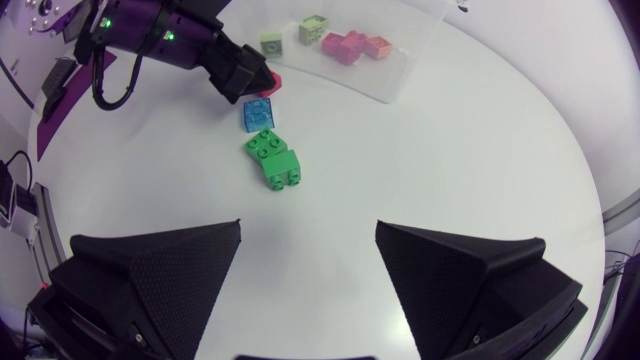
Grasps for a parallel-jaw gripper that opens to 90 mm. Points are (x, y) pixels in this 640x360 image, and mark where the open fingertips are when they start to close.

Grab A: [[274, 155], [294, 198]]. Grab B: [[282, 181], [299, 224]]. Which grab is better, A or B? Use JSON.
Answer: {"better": "A", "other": "finger_hits_object"}

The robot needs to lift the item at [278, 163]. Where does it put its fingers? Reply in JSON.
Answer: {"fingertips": [[275, 148], [296, 203]]}

